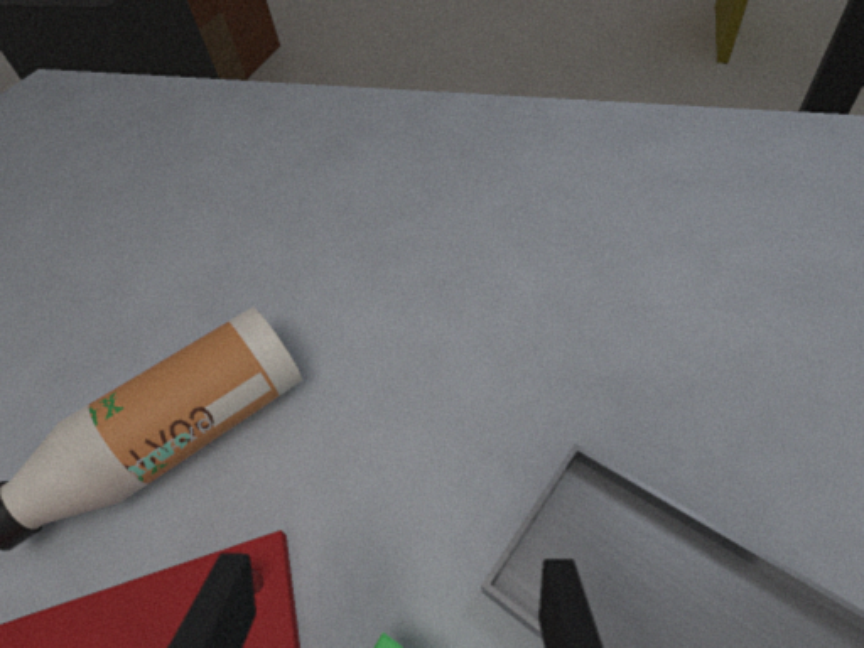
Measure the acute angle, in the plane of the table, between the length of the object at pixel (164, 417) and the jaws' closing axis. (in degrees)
40 deg
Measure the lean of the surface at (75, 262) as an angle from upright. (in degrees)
90 deg
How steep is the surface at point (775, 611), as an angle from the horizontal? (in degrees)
0 deg
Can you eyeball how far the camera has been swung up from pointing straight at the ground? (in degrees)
40 deg
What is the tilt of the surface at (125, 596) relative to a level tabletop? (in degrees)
0 deg
